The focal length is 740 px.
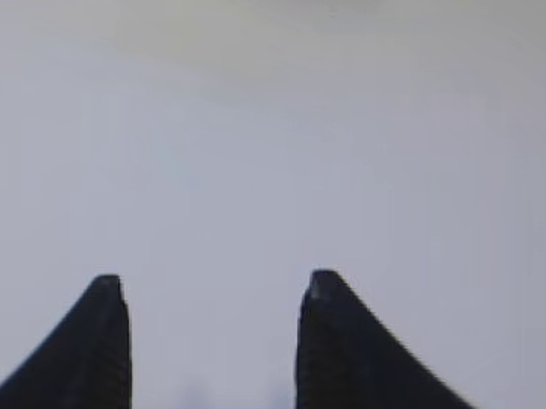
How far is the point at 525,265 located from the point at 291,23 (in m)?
0.200

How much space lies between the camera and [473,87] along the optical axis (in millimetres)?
453

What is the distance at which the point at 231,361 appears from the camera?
0.340 m

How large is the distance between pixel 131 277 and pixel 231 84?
0.137 metres

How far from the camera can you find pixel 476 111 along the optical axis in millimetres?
443

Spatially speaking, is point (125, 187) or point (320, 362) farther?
point (125, 187)

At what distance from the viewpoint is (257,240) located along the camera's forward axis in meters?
0.376

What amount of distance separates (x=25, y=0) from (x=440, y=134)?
266 mm

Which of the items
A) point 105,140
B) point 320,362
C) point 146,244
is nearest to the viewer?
point 320,362

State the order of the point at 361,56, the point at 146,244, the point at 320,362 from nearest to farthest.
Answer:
the point at 320,362
the point at 146,244
the point at 361,56

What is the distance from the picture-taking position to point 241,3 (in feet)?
1.549

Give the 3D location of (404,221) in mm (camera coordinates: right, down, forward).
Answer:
(67, 9, 393)

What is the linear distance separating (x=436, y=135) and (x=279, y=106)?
9.0 centimetres

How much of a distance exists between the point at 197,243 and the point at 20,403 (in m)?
0.290

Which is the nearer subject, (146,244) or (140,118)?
(146,244)

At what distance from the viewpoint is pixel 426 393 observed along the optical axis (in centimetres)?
8.6

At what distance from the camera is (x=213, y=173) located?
0.395 meters

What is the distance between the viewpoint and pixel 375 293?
0.368 m

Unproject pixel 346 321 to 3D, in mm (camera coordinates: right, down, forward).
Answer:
(10, 15, 102)

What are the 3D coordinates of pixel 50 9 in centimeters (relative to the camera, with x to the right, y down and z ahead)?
(-13.9, -12.2, 44.9)

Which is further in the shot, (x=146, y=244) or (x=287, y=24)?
(x=287, y=24)

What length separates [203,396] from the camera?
13.00 inches

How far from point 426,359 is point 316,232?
0.259 feet
